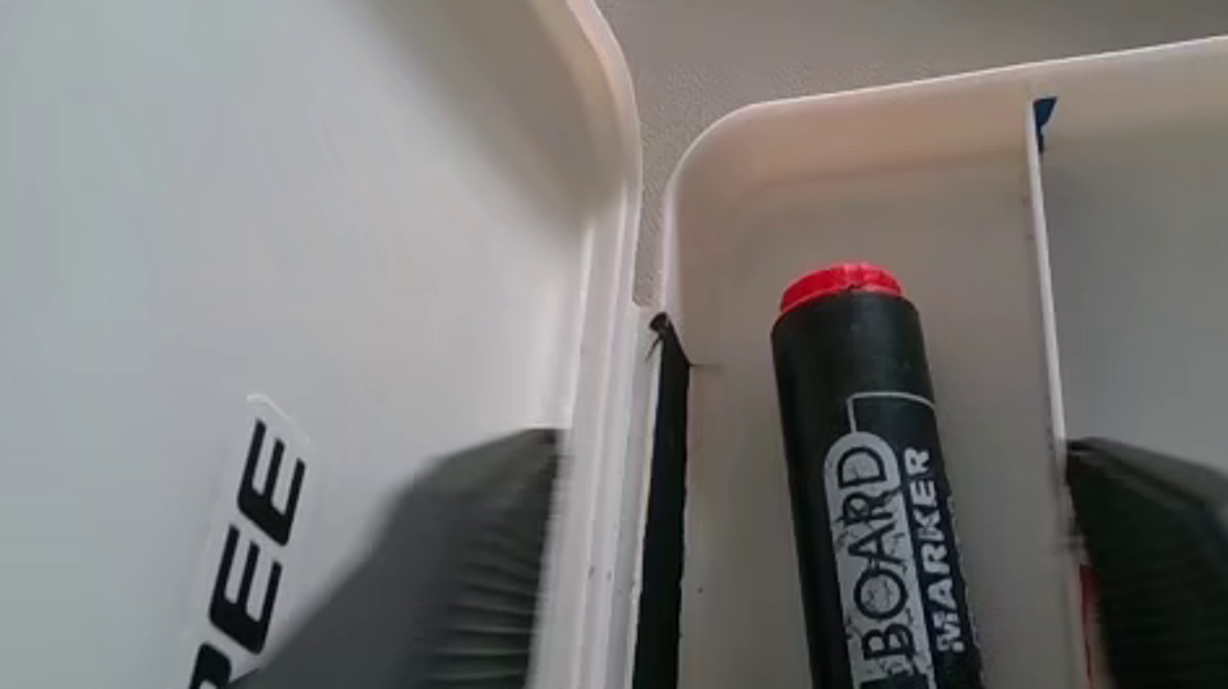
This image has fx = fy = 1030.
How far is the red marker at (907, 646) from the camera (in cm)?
11.2
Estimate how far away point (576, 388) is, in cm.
13.4
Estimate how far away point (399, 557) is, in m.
0.087
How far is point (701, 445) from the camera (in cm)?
13.9
